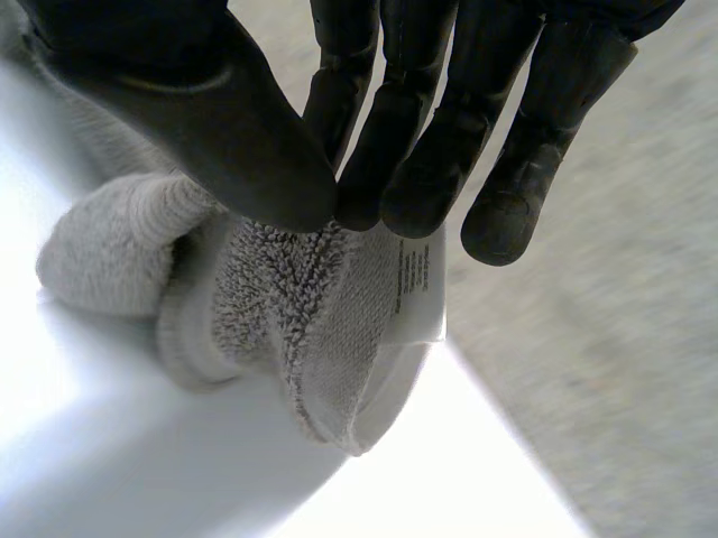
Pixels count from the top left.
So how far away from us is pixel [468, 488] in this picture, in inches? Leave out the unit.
16.5
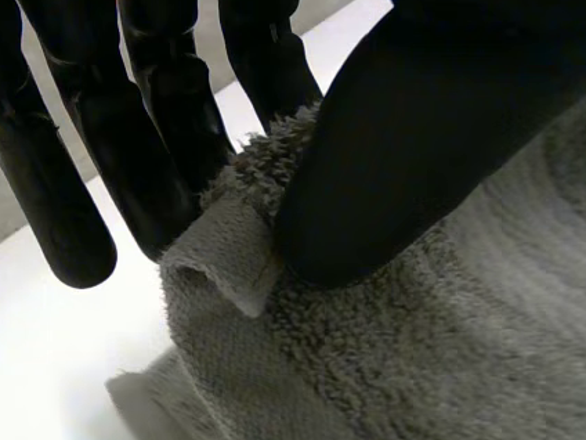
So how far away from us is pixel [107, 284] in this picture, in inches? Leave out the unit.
13.0
